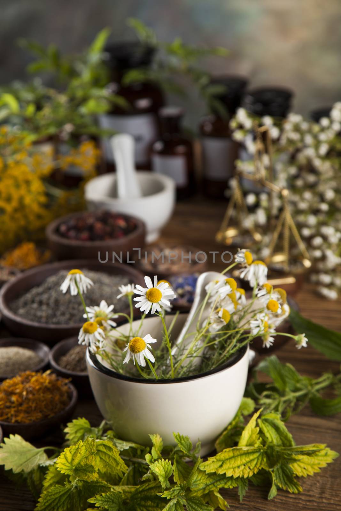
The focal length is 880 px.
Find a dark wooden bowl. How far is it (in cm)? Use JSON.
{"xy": [94, 247], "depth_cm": 87.1}
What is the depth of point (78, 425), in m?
0.662
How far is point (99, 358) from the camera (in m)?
0.652
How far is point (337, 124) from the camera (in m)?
0.886
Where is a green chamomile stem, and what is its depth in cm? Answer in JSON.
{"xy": [167, 343], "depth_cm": 61.9}
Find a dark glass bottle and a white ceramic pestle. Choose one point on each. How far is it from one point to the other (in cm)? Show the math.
Dark glass bottle: at (135, 99), depth ~ 109.5 cm
White ceramic pestle: at (196, 312), depth ~ 68.1 cm
Difference in the image plane ~ 24.6 cm
Depth difference = 109.5 - 68.1 = 41.4 cm
Straight-line distance = sqrt(difference in the image plane**2 + depth difference**2) = sqrt(24.6**2 + 41.4**2) = 48.2 cm
